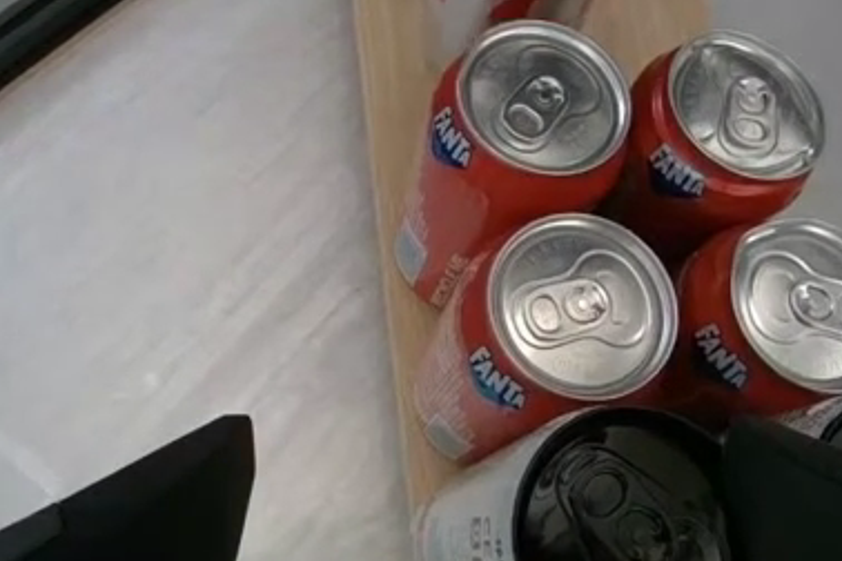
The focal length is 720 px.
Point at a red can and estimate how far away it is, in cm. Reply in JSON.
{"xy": [522, 163], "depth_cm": 20.8}
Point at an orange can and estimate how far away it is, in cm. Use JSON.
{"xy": [789, 341], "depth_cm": 20.1}
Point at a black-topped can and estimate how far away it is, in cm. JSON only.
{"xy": [575, 542], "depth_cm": 14.5}
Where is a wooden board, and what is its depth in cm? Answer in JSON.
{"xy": [649, 10], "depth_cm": 39.2}
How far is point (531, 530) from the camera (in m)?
0.146
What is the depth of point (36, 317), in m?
0.335
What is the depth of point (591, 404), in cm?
19.0
